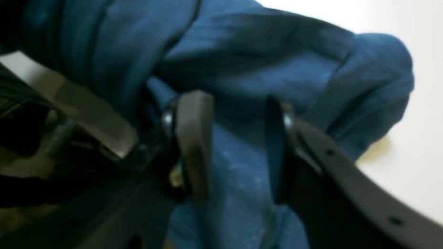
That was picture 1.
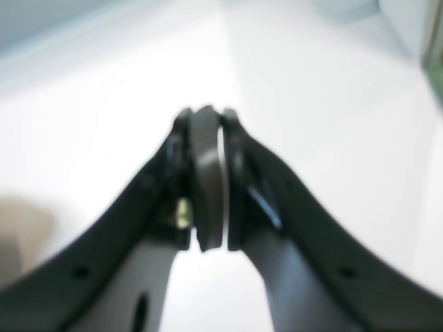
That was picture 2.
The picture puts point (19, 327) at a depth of 47 mm.
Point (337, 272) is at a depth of 59 mm.
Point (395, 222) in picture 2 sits 265 mm from the camera.
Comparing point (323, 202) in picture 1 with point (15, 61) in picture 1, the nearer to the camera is point (323, 202) in picture 1.
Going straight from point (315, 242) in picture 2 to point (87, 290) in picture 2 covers 41 mm.
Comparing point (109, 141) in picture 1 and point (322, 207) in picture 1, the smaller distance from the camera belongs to point (322, 207) in picture 1.
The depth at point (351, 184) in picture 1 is 64 mm.
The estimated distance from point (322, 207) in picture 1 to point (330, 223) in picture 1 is 5 mm.
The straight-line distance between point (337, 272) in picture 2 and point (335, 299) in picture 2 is 6 mm.
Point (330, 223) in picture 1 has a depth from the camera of 68 mm.
